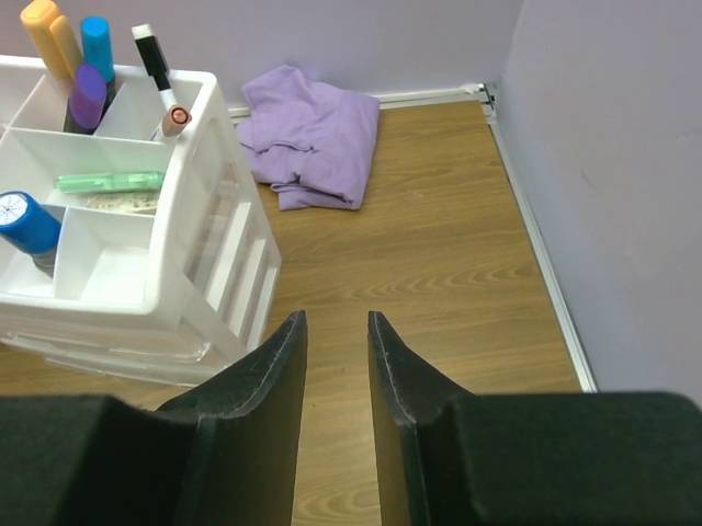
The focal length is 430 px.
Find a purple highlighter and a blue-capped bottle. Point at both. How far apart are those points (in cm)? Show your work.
Purple highlighter: pixel (88, 93), depth ≈ 25.8 cm
Blue-capped bottle: pixel (24, 219), depth ≈ 24.4 cm
Offset in the image plane ≈ 8.3 cm
Depth offset = 25.8 − 24.4 = 1.4 cm
Distance = √(offset in the image plane² + depth offset²) = √(8.3² + 1.4²) = 8.4 cm
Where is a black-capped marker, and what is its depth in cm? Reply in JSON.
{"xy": [155, 66], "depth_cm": 28.9}
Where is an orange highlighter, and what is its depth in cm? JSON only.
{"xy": [48, 33], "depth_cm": 25.1}
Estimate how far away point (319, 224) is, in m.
0.552
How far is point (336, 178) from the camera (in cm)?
53.8
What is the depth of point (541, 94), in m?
0.557
